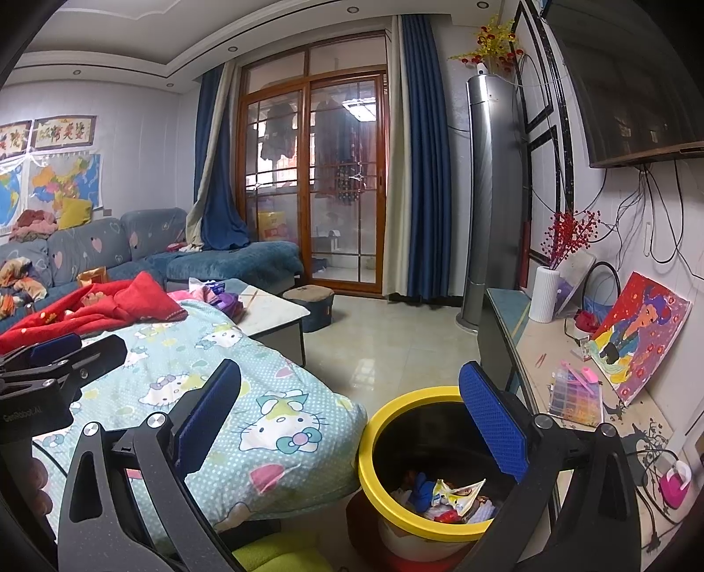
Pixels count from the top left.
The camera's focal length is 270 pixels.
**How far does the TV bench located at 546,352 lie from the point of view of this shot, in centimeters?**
Its depth is about 61.3cm.

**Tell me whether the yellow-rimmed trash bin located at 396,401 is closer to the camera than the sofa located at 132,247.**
Yes

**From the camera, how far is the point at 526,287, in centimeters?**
It's 159.0cm away.

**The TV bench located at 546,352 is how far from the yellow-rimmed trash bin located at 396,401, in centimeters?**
53.9cm or so.

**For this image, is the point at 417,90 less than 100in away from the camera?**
Yes

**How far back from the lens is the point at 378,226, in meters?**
Approximately 2.364m.

